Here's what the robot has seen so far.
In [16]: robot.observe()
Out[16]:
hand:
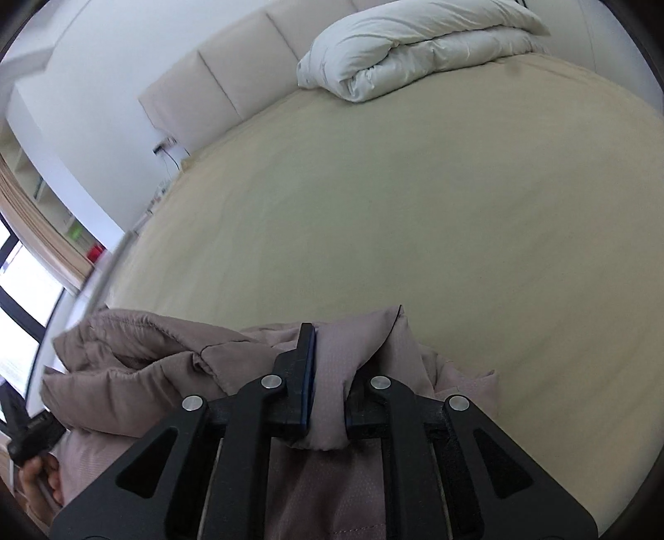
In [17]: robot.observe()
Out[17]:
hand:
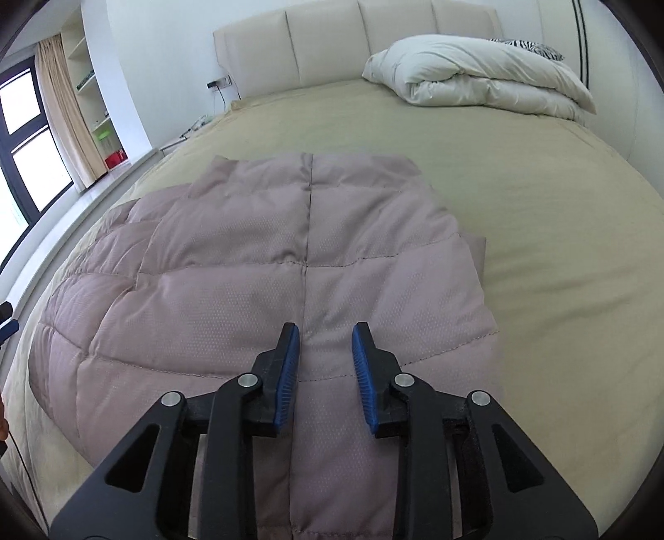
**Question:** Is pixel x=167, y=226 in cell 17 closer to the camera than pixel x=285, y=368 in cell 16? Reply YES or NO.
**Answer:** NO

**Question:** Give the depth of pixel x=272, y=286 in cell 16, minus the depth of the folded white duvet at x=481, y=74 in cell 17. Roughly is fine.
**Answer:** -176 mm

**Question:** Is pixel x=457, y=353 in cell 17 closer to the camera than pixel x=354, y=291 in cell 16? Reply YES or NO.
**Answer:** YES

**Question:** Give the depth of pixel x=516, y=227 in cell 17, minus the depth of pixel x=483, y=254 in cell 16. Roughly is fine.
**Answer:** 30 mm

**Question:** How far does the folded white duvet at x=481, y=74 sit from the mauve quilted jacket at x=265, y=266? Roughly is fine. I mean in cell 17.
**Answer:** Roughly 731 mm

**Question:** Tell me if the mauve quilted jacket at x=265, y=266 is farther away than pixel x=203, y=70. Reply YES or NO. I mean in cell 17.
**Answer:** NO

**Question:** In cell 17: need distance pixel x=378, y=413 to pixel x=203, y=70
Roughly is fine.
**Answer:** Roughly 1997 mm

